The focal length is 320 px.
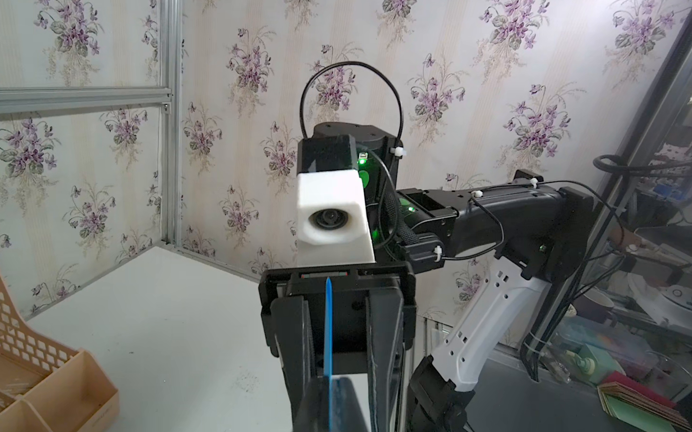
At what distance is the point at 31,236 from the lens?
60.4cm

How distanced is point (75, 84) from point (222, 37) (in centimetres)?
32.7

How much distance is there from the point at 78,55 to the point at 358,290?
74.3cm

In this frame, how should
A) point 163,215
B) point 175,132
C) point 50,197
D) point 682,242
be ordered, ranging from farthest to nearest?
1. point 163,215
2. point 175,132
3. point 50,197
4. point 682,242

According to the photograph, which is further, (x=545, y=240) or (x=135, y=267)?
(x=135, y=267)

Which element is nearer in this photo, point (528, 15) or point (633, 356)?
point (528, 15)

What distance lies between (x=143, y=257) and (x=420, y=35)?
847mm

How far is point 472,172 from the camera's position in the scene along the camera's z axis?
744 millimetres

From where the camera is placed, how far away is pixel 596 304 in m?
0.93

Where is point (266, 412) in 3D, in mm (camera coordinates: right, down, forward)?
(-138, 313, 552)

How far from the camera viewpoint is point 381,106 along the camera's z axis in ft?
2.45

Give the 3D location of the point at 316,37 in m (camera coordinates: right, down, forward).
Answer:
(-0.071, -0.387, 0.733)

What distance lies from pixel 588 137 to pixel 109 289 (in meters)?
1.07

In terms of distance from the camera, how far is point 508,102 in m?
0.69

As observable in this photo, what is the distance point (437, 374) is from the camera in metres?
0.52

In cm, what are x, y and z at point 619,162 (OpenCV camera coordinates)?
(49.1, -9.2, 59.7)

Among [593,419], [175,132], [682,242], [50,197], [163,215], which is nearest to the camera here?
[682,242]

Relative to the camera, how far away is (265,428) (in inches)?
20.83

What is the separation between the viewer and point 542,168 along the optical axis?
0.71m

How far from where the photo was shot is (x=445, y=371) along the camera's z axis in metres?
0.51

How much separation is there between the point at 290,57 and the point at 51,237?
24.73 inches

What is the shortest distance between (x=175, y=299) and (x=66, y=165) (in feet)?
1.12
